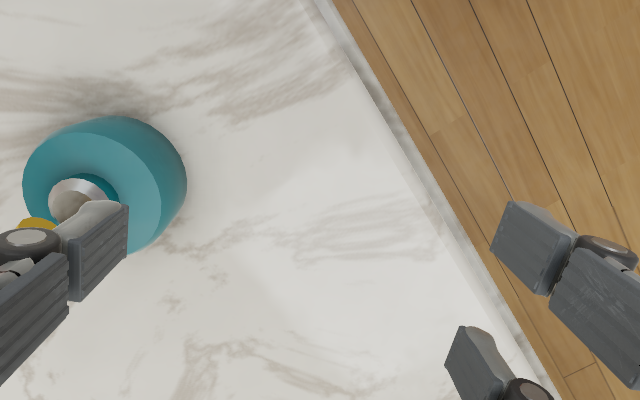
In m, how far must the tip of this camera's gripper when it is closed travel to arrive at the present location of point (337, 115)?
0.184

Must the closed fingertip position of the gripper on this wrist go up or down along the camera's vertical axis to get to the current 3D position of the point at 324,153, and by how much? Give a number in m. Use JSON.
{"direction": "up", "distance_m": 0.060}

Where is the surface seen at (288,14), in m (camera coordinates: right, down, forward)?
(-0.022, -0.132, 0.281)

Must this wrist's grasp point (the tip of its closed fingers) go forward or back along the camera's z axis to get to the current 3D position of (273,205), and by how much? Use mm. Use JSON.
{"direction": "forward", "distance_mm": 184}

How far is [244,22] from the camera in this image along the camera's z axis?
0.281m

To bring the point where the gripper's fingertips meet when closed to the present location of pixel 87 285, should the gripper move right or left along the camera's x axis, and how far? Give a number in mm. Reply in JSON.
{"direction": "left", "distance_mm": 64}

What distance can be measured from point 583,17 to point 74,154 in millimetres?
1390

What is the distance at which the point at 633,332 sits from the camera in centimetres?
8.5

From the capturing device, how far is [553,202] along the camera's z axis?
1354mm

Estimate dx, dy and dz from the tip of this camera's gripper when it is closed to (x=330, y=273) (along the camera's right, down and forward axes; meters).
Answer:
(0.014, 0.044, 0.209)

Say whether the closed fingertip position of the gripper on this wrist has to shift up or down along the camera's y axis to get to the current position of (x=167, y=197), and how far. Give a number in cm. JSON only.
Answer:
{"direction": "up", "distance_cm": 2.4}

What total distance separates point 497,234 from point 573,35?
1337 millimetres

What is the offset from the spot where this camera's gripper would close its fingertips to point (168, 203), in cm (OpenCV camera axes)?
(-10.4, -2.0, 13.5)

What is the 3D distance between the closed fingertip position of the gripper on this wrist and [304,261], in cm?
20.6

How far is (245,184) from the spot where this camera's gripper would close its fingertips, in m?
0.189

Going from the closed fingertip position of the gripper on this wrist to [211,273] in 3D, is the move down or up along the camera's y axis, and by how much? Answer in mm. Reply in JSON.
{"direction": "down", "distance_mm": 43}

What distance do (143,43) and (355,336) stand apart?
1.008 feet

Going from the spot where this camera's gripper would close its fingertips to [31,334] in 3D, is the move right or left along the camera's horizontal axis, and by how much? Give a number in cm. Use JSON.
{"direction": "left", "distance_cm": 6.2}

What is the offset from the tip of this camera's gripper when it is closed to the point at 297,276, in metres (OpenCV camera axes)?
(-0.016, 0.046, 0.208)

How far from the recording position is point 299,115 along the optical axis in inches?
12.01
